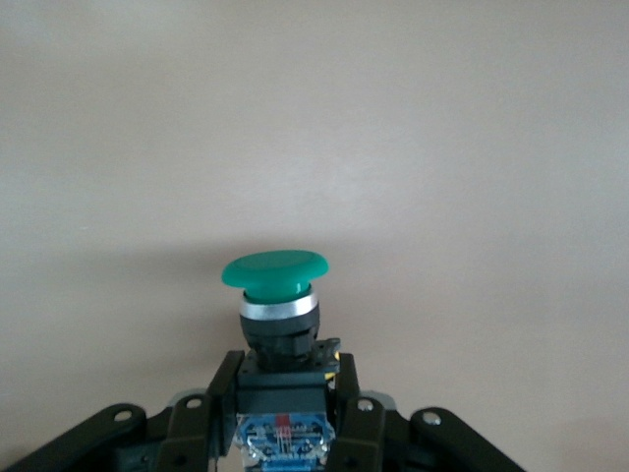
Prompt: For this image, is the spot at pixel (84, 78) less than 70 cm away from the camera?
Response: yes

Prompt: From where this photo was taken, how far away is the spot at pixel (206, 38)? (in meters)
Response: around 0.333 m

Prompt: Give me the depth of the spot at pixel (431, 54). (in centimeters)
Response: around 35.1 cm

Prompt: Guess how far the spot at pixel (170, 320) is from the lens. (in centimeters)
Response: around 34.6 cm

